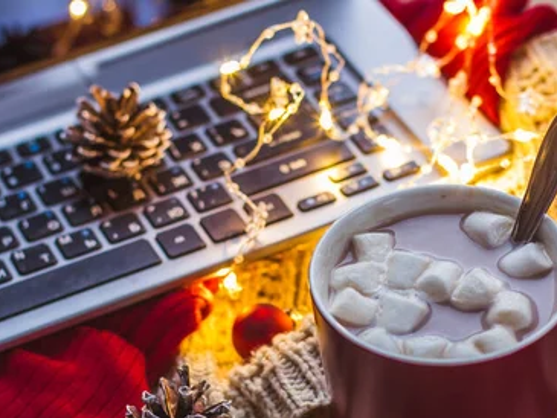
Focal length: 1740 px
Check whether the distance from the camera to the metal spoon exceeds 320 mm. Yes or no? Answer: Yes.
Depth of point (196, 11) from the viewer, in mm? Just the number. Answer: 736
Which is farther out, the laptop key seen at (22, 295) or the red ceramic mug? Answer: laptop key
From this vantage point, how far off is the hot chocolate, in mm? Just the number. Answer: 541
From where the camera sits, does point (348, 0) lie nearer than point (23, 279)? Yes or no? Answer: No.
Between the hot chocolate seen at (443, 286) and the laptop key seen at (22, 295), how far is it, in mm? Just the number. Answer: 172
